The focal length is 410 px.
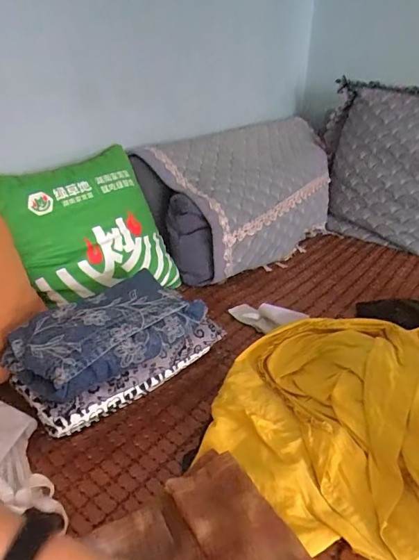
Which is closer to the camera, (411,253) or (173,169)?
(173,169)

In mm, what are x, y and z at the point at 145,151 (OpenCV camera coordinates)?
(-155, -311, 1002)

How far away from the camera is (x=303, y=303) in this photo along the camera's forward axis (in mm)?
949

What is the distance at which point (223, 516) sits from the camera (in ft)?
1.502

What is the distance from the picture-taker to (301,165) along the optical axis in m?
1.287

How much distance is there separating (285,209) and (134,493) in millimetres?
807

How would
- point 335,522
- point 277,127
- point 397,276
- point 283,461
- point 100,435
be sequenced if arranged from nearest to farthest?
point 335,522 → point 283,461 → point 100,435 → point 397,276 → point 277,127

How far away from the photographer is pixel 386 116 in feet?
4.324

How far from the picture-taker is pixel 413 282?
43.35 inches

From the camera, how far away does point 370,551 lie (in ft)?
1.479

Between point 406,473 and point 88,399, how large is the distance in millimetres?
429

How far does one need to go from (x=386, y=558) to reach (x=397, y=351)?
0.314 m

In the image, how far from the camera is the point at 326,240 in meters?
1.334

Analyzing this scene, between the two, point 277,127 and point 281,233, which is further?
point 277,127

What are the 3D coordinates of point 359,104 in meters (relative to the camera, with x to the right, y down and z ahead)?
(0.506, -0.590, 1.394)

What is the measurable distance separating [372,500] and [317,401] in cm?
15.4

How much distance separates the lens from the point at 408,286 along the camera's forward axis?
1083mm

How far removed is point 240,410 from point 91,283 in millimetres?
379

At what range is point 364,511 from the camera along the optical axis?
0.498m

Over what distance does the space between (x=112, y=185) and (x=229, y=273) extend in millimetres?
340

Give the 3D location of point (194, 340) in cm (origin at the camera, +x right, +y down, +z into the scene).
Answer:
(-2.5, 10.2, 69.3)

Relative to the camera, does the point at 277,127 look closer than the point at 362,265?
No

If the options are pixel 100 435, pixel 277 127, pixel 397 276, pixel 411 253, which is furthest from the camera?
pixel 277 127
